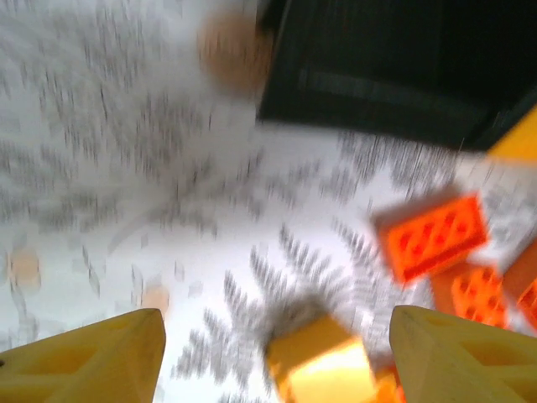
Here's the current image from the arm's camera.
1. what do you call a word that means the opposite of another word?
it's called an antonym.
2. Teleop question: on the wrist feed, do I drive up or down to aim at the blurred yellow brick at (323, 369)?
The gripper should go down.
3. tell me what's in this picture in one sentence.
a blurry close-up of orange and yellow toy bricks and a black box-like object on a white surface with a grey leaf pattern, with two yellowish gripper fingers at the bottom edge.
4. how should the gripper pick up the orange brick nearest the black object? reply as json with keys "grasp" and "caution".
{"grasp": "close the fingers on two opposite sides of the brick", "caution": "avoid bumping the other bricks close by"}
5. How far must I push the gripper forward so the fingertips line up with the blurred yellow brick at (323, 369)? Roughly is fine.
I'd say 3 cm.
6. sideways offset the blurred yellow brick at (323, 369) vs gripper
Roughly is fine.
2 cm right, more or less.
